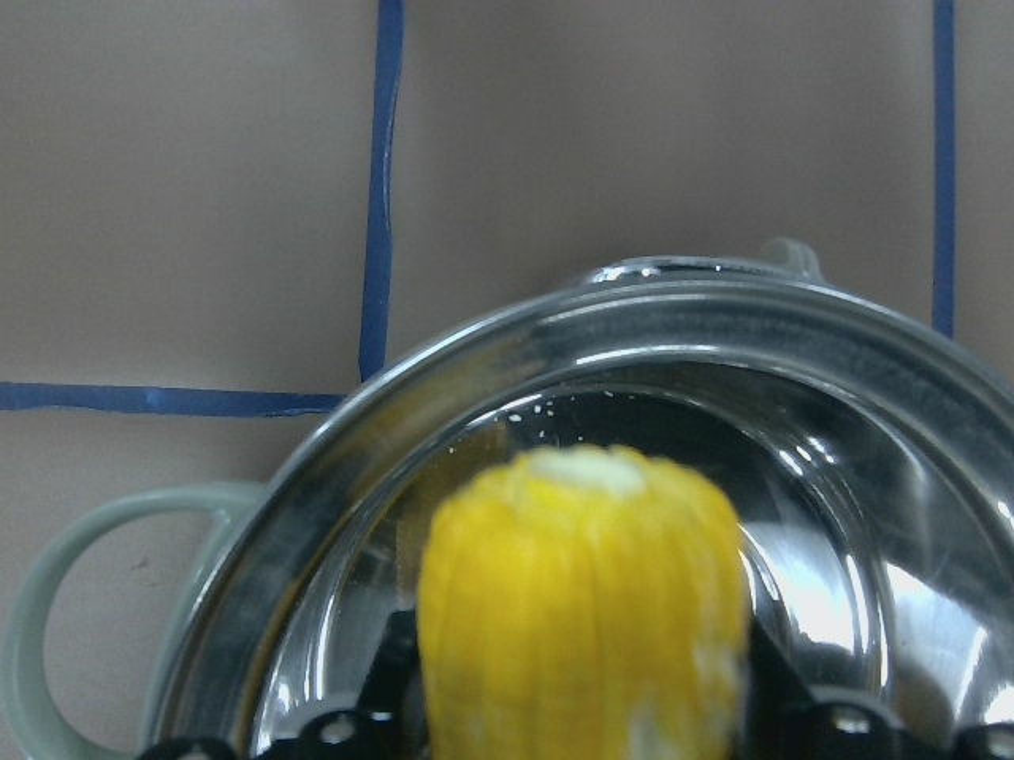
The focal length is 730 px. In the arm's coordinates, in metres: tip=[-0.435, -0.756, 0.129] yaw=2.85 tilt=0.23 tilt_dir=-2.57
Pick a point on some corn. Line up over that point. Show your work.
Corn: at (582, 592)
Going straight down, the gripper lands at: (568, 646)
Error right in the picture ≈ -0.003 m
Error up in the picture ≈ 0.017 m
Picture right, in the arm's axes = (cos(yaw), sin(yaw)) = (cos(2.85), sin(2.85)) = (-0.958, 0.287)
Picture up, in the arm's axes = (-sin(yaw), cos(yaw)) = (-0.287, -0.958)
Move = error right · picture right + error up · picture up = -0.003 · (-0.958, 0.287) + 0.017 · (-0.287, -0.958) = (-0.002, -0.017) m
Goal = tip + move = (-0.435, -0.756) + (-0.002, -0.017) = (-0.437, -0.773) m
Length of the move = √((-0.002)² + (-0.017)²) = 0.017 m
Lined up already (within 0.02 m)? 0.017 < 0.02, so yes
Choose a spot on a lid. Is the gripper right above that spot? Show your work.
Lid: at (853, 434)
Going straight down, the gripper lands at: (568, 646)
Error right in the picture ≈ 0.088 m
Error up in the picture ≈ 0.044 m
Picture right, in the arm's axes = (cos(yaw), sin(yaw)) = (cos(2.85), sin(2.85)) = (-0.958, 0.287)
Picture up, in the arm's axes = (-sin(yaw), cos(yaw)) = (-0.287, -0.958)
Move = error right · picture right + error up · picture up = 0.088 · (-0.958, 0.287) + 0.044 · (-0.287, -0.958) = (-0.097, -0.017) m
Goal = tip + move = (-0.435, -0.756) + (-0.097, -0.017) = (-0.532, -0.773) m
Length of the move = √((-0.097)² + (-0.017)²) = 0.098 m
Lined up (within 0.02 m)? 0.098 ≥ 0.02, so no
